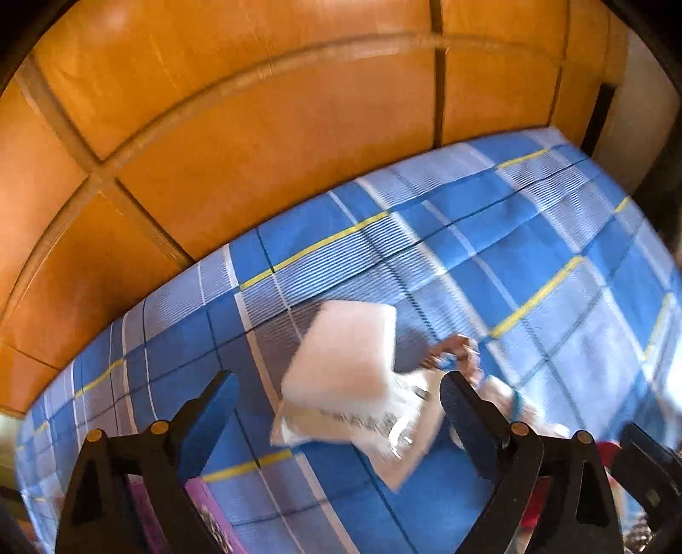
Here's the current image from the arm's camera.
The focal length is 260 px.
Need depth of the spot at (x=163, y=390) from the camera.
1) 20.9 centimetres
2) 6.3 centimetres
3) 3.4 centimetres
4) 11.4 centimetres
1
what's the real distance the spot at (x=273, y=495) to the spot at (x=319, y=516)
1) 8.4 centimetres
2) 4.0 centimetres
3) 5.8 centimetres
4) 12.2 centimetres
2
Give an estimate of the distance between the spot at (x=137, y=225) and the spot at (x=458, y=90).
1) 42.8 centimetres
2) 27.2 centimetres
1
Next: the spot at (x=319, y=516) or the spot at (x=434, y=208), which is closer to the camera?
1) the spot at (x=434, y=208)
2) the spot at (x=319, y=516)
2
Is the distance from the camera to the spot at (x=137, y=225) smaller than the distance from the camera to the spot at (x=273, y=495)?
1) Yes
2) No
2
